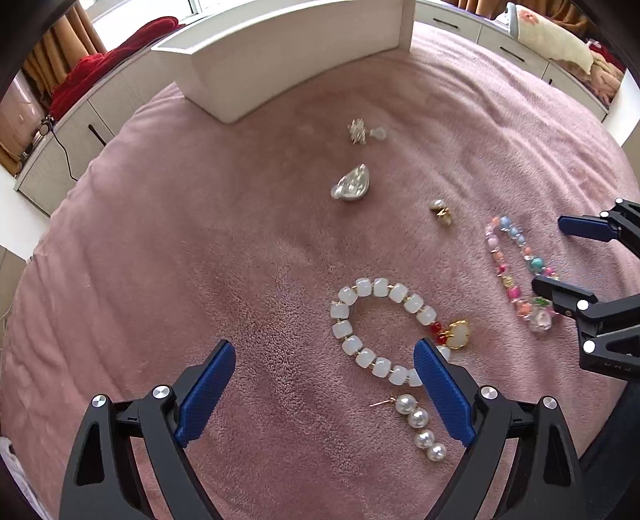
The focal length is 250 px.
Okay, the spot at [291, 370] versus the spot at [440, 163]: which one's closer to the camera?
spot at [291, 370]
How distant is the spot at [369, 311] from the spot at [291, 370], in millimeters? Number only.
55
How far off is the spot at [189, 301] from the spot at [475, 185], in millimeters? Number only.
225
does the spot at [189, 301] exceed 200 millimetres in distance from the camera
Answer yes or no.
no
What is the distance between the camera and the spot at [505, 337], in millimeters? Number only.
120
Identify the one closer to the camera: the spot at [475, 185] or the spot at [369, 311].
spot at [369, 311]
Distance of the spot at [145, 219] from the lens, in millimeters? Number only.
165
